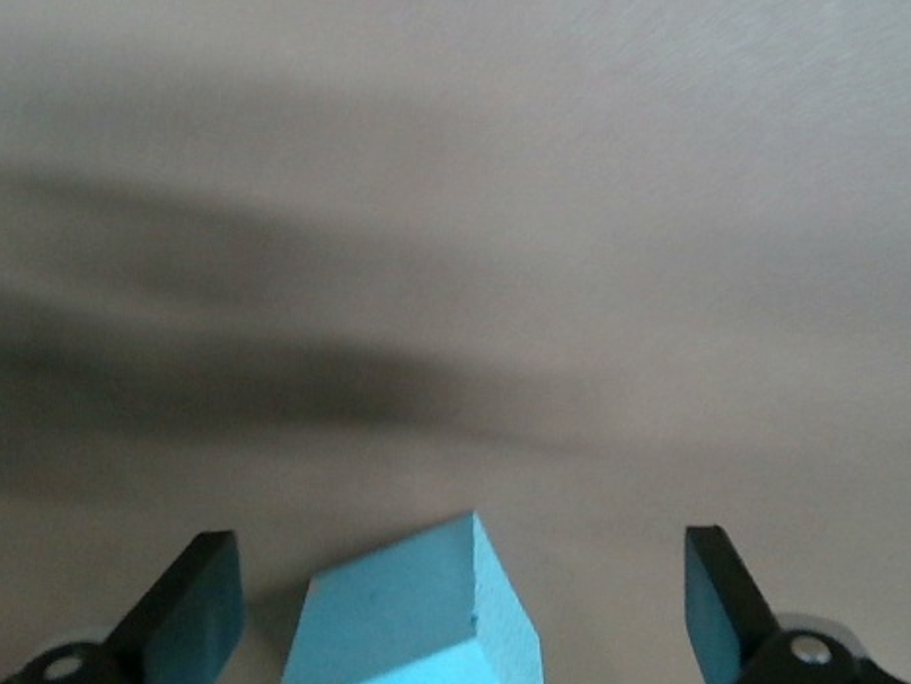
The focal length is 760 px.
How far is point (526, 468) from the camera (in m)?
0.244
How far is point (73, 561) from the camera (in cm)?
24.3
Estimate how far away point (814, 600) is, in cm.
26.7
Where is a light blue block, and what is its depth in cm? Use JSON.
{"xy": [417, 636], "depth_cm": 20.3}
